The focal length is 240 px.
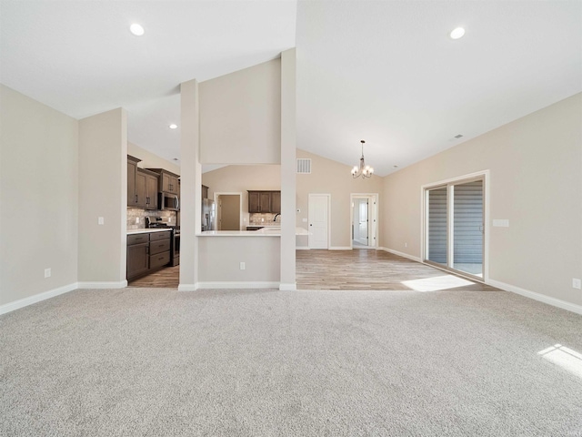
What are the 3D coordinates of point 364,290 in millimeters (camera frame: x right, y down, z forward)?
(1162, 1147, 3781)

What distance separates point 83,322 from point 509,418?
367 centimetres

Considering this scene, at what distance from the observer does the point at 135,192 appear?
15.4 ft

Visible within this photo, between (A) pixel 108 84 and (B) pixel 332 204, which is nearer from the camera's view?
(A) pixel 108 84

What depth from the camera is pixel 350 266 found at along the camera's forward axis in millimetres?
5773

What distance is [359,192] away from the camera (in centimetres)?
869

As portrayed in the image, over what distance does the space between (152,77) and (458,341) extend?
4836 millimetres

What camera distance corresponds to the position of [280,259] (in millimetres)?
3789

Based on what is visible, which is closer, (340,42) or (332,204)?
(340,42)

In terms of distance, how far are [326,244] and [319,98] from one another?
523cm

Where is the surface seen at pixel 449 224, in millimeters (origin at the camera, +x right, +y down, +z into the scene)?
(3489, 130, 5238)

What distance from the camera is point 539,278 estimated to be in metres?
3.34

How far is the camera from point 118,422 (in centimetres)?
130

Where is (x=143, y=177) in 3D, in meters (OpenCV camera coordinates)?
(-3.09, -0.87, 4.98)

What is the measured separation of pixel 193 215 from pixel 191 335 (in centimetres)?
192

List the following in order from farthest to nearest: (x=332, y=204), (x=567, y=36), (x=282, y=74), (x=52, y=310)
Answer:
1. (x=332, y=204)
2. (x=282, y=74)
3. (x=52, y=310)
4. (x=567, y=36)

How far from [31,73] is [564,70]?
609cm

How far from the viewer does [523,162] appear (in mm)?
3555

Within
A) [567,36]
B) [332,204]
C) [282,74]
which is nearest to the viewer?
[567,36]

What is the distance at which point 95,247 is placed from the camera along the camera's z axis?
381 centimetres

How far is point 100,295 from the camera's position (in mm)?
3459

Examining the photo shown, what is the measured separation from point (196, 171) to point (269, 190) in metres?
4.85
